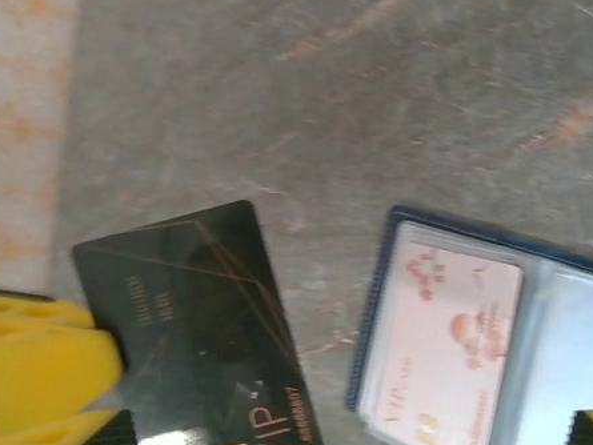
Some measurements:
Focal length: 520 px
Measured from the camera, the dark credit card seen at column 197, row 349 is 6.0 inches away.
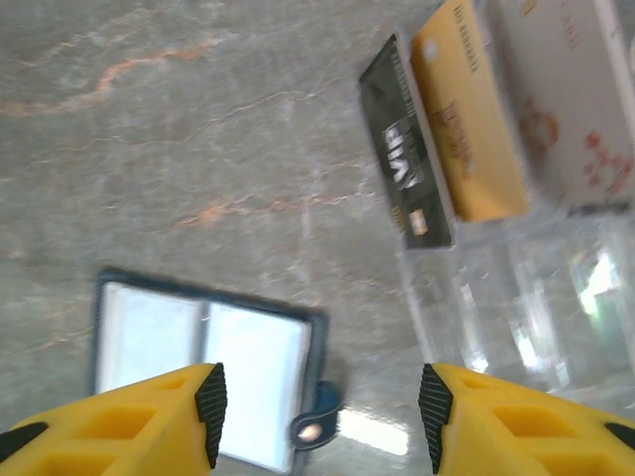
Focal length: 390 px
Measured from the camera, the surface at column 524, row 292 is 8.1 inches away.
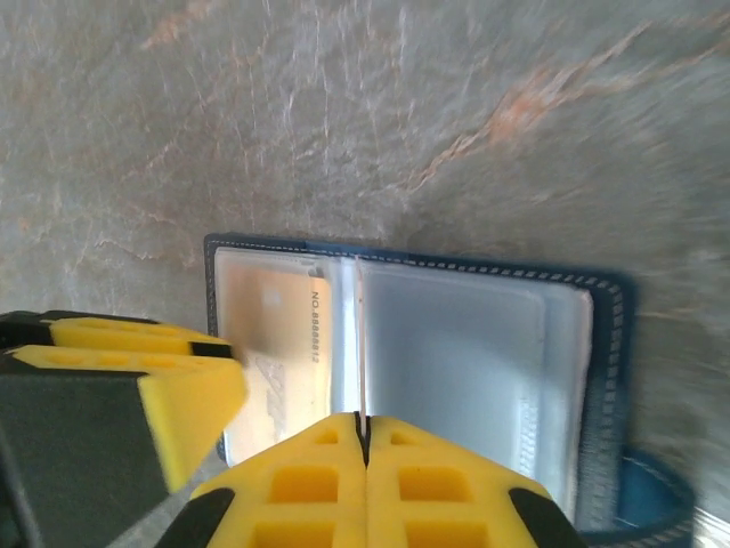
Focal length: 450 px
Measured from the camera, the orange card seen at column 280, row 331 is 6.4 inches away.
